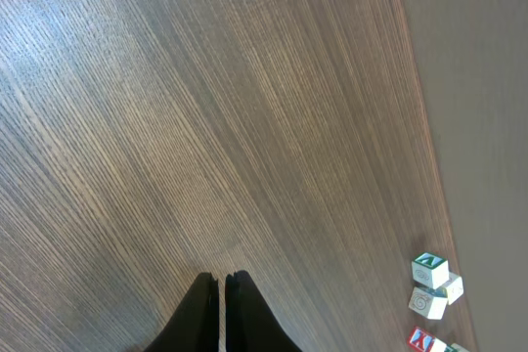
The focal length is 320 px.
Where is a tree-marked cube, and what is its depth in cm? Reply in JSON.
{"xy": [430, 265], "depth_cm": 40.0}
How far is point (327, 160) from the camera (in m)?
0.33
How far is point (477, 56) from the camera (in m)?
0.31
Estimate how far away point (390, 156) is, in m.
0.37
